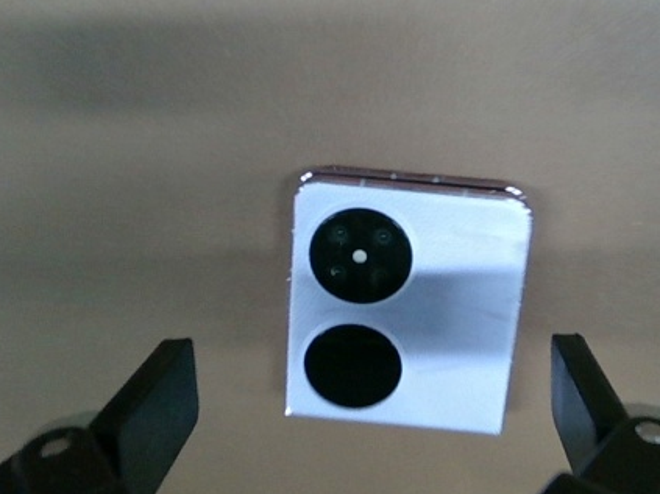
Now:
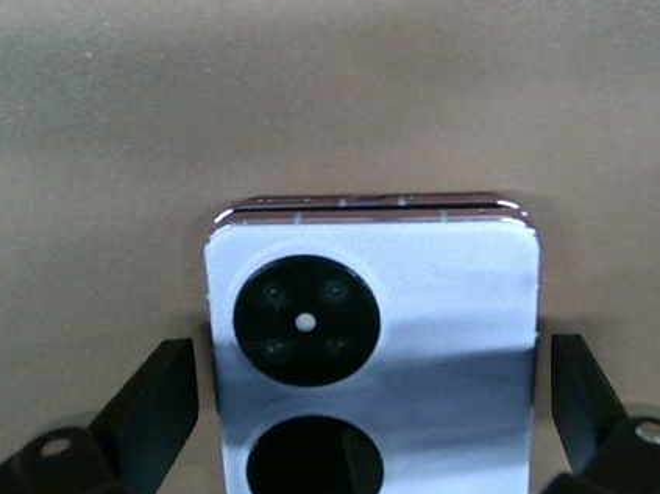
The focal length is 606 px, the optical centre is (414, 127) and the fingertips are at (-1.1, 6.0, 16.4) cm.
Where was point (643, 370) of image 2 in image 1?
[599, 327]
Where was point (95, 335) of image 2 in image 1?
[204, 253]
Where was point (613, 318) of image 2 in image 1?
[583, 285]
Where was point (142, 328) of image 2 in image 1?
[238, 251]
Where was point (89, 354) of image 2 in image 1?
[196, 267]
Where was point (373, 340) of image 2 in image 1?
[405, 275]
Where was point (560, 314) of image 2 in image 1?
[542, 275]
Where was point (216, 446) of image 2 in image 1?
[283, 338]
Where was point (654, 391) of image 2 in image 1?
[608, 344]
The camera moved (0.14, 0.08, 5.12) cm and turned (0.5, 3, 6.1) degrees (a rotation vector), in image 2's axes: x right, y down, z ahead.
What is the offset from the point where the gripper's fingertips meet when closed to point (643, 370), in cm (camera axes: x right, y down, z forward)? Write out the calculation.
Same point in image 1: (599, 327)
Lens distortion: small
With the camera's turn undone = (599, 327) rotated by (-0.5, -3, -6.1) degrees = (585, 311)
Shift in y = 311 - 370 = -59 px
Pixels from centre = 311 - 127 = 184 px
Depth = (focal length × move down - pixels from centre × move ahead) / shift = (606 × 0.08 - 184 × 5.12) / (-59) = (48.48 - 942.08) / (-59) = -893.6 / (-59) = 15.1 cm
Right of the camera = (x - centre x) × depth / focal length = (643 - 414) × 15.1 / 606 = 5.7 cm
Down from the camera = (y - centre y) × depth / focal length = (370 - 127) × 15.1 / 606 = 6.1 cm
From the fingertips = (right, down, depth) - fingertips = (5.7, 6.1, 15.1) - (-1.1, 6.0, 16.4) = (6.8, 0.1, -1.3) cm
Between the fingers? no
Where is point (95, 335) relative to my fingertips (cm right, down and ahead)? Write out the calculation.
Same point in image 1: (204, 253)
Lens distortion: small
With the camera's turn undone = (204, 253) rotated by (-0.5, -3, -6.1) degrees = (183, 285)
Shift in x = 183 - 95 = 88 px
Pixels from centre = 183 - 414 = -231 px
Depth = (focal length × move right - pixels from centre × move ahead) / shift = (606 × 0.14 - (-231) × 5.12) / 88 = (84.84 - (-1182.72)) / 88 = 1267.56 / 88 = 14.4 cm
Right of the camera = (x - centre x) × depth / focal length = (95 - 414) × 14.4 / 606 = -7.6 cm
Down from the camera = (y - centre y) × depth / focal length = (335 - 127) × 14.4 / 606 = 4.9 cm
From the fingertips = (right, down, depth) - fingertips = (-7.6, 4.9, 14.4) - (-1.1, 6.0, 16.4) = (-6.5, -1.1, -2.0) cm
Between the fingers? no
